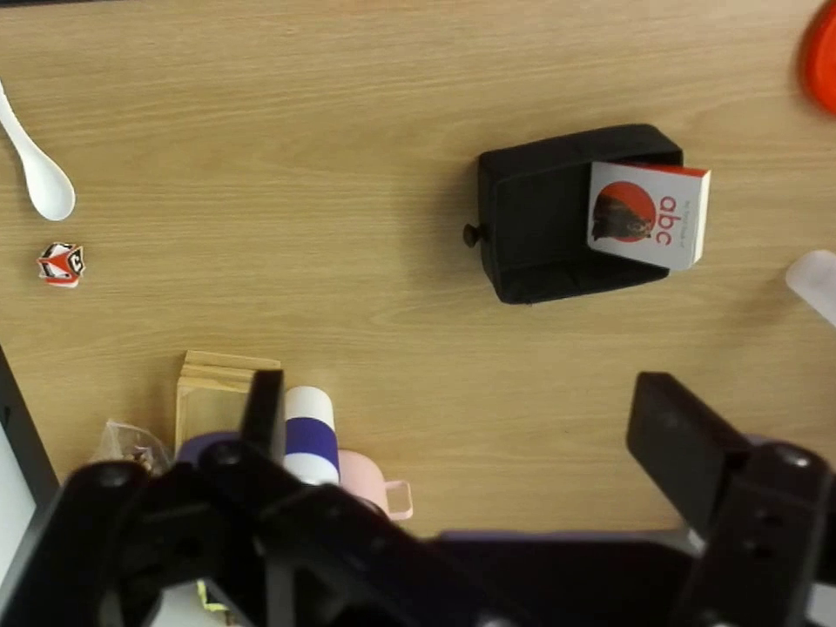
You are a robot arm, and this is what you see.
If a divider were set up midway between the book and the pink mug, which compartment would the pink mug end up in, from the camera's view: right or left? left
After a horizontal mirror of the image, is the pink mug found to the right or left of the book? right
